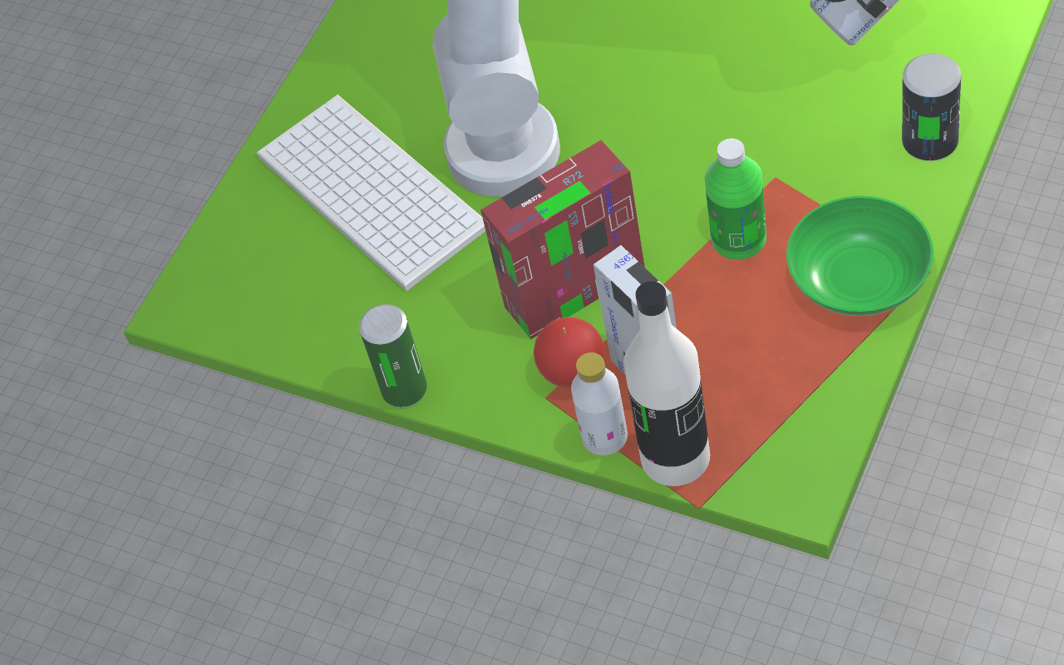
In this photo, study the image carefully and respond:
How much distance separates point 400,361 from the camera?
7.650ft

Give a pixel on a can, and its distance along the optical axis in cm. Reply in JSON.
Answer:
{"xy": [931, 106], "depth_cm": 242.5}

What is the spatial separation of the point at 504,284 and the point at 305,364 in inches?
10.05

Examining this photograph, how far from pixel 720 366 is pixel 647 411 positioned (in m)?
0.218

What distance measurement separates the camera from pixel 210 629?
3.344 metres

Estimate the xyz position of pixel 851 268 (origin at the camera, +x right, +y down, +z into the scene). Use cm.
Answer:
(36.6, -7.4, 242.6)

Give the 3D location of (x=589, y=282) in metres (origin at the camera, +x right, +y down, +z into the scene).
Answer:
(0.066, -0.057, 2.423)

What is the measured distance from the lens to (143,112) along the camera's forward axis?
158.06 inches

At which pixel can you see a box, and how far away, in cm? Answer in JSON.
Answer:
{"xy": [561, 235], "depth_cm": 233.4}

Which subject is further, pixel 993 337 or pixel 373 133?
pixel 993 337

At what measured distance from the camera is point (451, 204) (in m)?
2.547

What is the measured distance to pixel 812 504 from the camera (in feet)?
7.417

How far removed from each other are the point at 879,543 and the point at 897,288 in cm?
95.9

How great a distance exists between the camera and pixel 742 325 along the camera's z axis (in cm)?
240.5

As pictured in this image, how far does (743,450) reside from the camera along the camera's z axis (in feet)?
7.575

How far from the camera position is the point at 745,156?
2368 mm

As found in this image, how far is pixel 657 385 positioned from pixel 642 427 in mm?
92

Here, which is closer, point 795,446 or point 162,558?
point 795,446

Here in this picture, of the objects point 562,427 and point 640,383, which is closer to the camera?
point 640,383
